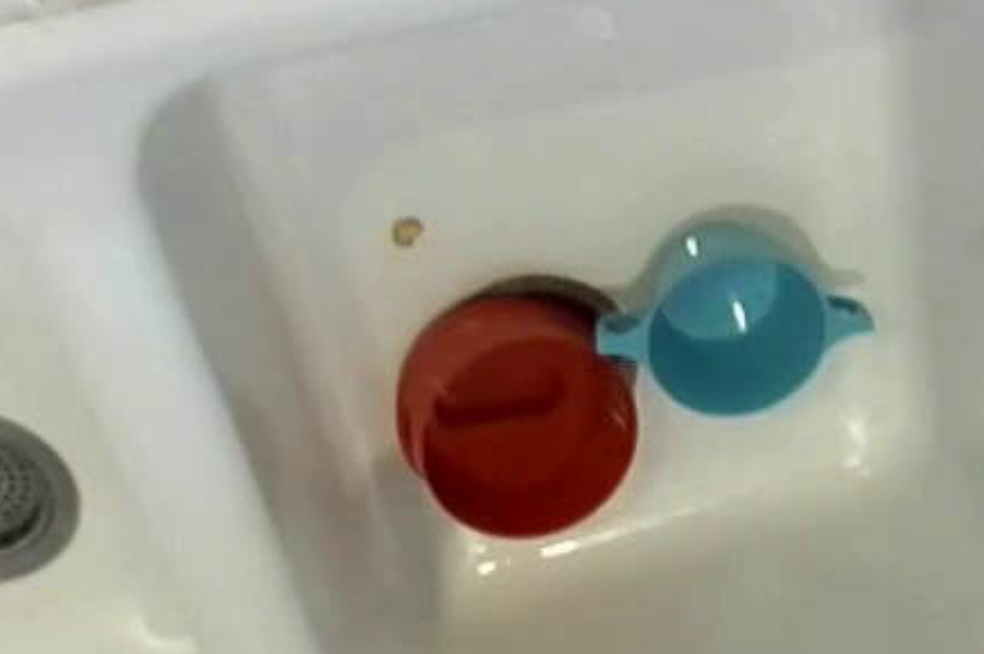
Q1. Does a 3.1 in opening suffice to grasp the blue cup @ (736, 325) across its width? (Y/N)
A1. N

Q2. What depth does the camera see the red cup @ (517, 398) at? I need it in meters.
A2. 0.908 m

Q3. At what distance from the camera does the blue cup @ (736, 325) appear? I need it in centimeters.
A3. 86.6 cm

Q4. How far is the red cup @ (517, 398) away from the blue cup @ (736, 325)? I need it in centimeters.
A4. 13.0 cm

